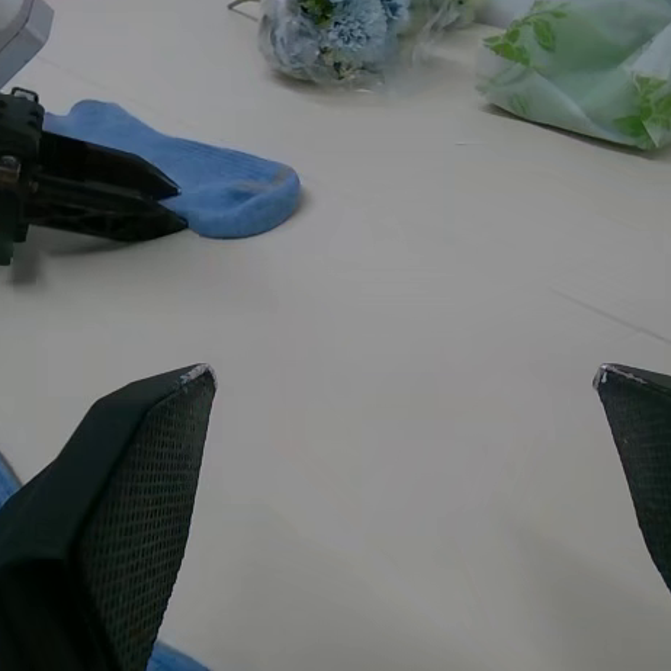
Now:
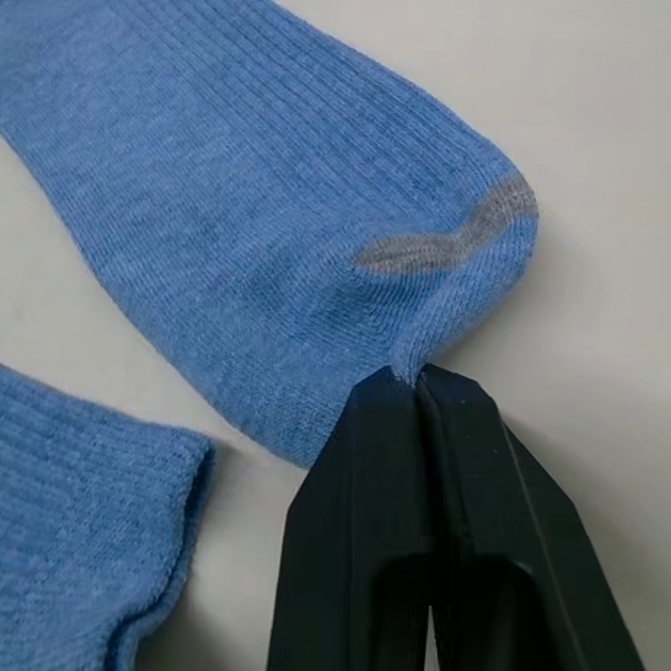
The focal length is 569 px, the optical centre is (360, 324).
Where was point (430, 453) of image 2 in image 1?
on the gripper
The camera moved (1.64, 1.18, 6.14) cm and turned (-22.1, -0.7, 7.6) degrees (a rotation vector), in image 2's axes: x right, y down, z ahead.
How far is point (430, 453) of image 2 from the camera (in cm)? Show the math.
Match in image 1: it moves with the camera, so can't triangulate
Depth: about 7.2 cm
